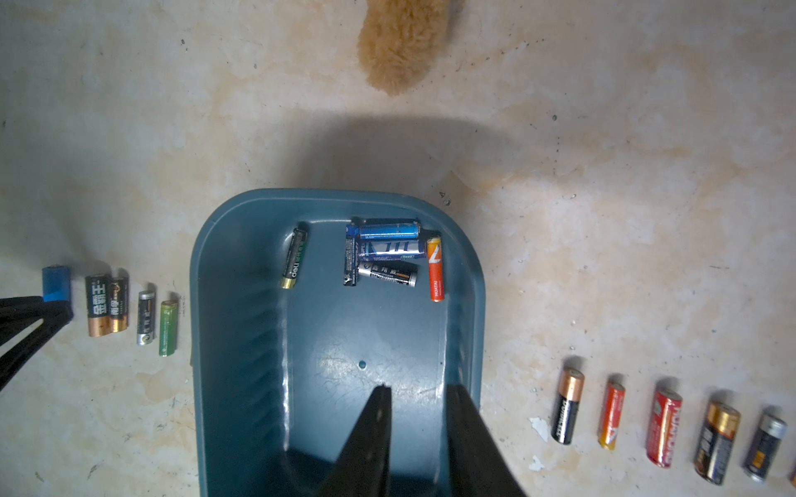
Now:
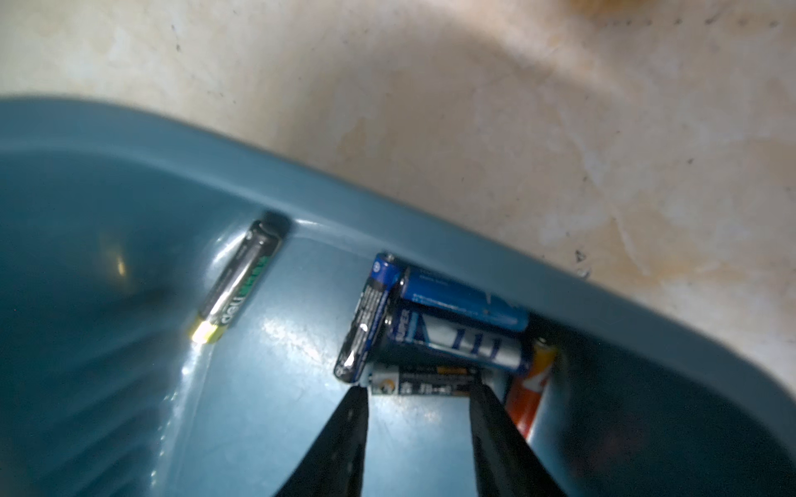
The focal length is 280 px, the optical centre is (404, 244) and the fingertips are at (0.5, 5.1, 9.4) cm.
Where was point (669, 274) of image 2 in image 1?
[490, 186]
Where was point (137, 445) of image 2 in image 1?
[271, 349]
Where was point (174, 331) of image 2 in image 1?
[275, 288]
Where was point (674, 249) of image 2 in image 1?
[487, 174]
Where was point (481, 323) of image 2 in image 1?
[397, 238]
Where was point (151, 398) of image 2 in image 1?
[272, 323]
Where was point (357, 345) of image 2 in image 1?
[349, 267]
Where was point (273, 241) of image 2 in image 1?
[304, 234]
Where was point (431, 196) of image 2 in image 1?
[364, 190]
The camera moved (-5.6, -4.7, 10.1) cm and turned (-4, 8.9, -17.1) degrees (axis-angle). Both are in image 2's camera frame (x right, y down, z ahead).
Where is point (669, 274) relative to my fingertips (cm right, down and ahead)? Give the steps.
In image 1: (490, 186)
Lens distortion: small
Corrected for the turn = (490, 186) rotated by (4, -8.9, 17.1) degrees = (461, 189)
Parallax in x = 461 - 669 = -208 px
Pixels from centre = 461 - 404 = 57 px
Depth = (focal length × move right - pixels from centre × move ahead) / parallax = (280 × (-5.6) - 57 × 10.1) / (-208) = (-1568 - 575.7) / (-208) = -2143.7 / (-208) = 10.3 cm
Right of the camera = (x - centre x) × depth / focal length = (669 - 404) × 10.3 / 280 = 9.7 cm
Down from the camera = (y - centre y) × depth / focal length = (274 - 244) × 10.3 / 280 = 1.1 cm
From the fingertips = (right, down, depth) - fingertips = (9.7, 1.1, 10.3) - (0.5, 5.1, 9.4) = (9.2, -4.0, 0.9) cm
Is that point where the fingertips would close? no
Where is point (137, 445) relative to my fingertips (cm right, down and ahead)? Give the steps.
In image 1: (271, 349)
Lens distortion: small
Corrected for the turn = (271, 349) rotated by (4, -8.9, 17.1) degrees = (192, 283)
Parallax in y = 283 - 445 = -162 px
Pixels from centre = 283 - 244 = 39 px
Depth = (focal length × move down - pixels from centre × move ahead) / parallax = (280 × (-4.7) - 39 × 10.1) / (-162) = (-1316 - 393.9) / (-162) = -1709.9 / (-162) = 10.6 cm
Right of the camera ≈ -10.2 cm
Down from the camera ≈ 7.2 cm
From the fingertips = (right, down, depth) - fingertips = (-10.2, 7.2, 10.6) - (0.5, 5.1, 9.4) = (-10.7, 2.1, 1.2) cm
Is that point where the fingertips would close? no
